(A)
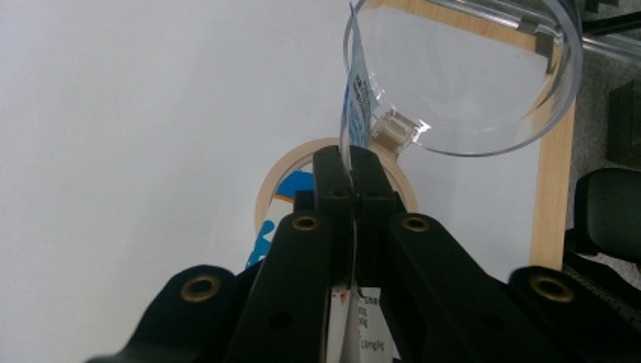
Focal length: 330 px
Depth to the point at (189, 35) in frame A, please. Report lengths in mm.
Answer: About 267 mm from the camera.
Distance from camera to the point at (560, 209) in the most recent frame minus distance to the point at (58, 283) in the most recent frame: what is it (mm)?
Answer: Looks like 65 mm.
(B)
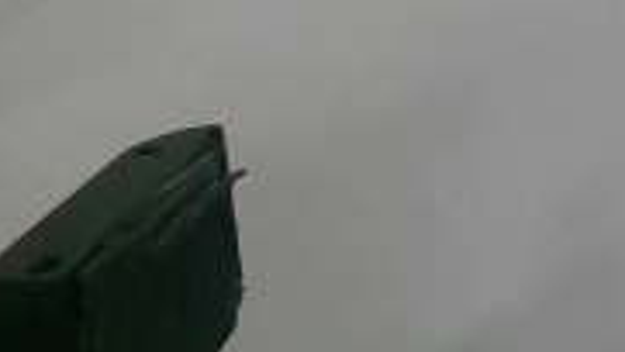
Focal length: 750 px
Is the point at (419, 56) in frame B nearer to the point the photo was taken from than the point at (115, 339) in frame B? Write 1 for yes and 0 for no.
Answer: 0
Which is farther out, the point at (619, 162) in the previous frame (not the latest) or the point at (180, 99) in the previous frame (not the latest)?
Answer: The more distant is the point at (619, 162) in the previous frame (not the latest).
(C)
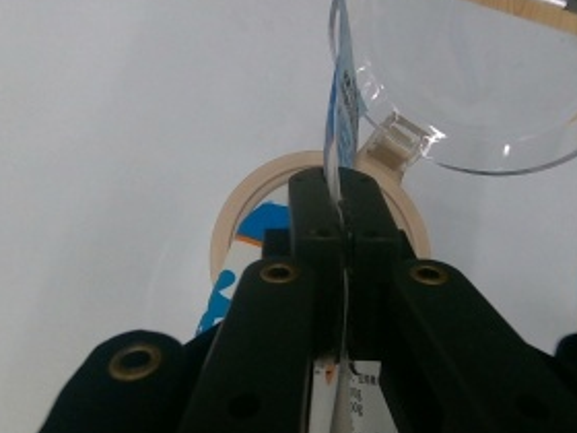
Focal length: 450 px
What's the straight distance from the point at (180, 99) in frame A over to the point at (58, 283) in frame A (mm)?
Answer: It comes to 153 mm.
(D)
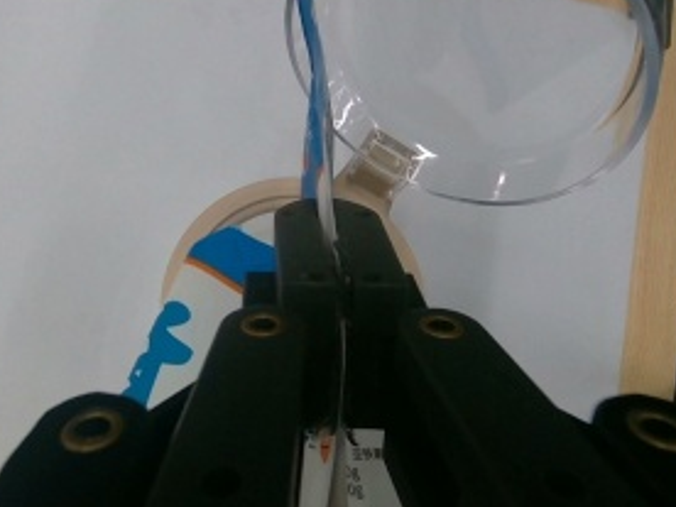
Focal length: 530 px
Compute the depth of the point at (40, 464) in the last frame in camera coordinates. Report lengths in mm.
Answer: Roughly 53 mm.
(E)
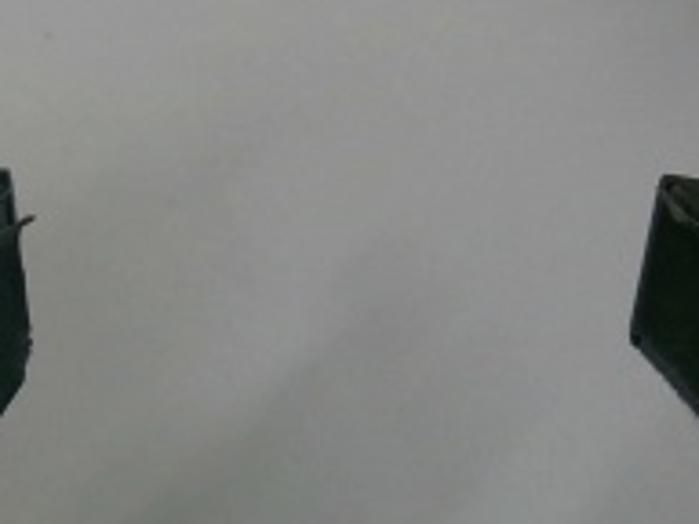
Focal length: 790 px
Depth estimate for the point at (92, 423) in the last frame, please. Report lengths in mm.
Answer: Close to 153 mm.
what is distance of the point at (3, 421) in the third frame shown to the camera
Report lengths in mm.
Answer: It's about 219 mm away.
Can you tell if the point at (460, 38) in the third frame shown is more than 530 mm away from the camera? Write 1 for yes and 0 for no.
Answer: 0
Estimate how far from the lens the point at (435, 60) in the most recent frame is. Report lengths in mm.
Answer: Roughly 225 mm from the viewpoint.
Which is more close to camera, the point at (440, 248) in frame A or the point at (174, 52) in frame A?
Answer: It's the point at (440, 248) in frame A.
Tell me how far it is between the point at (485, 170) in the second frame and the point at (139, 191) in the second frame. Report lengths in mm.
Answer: Straight line: 104 mm.
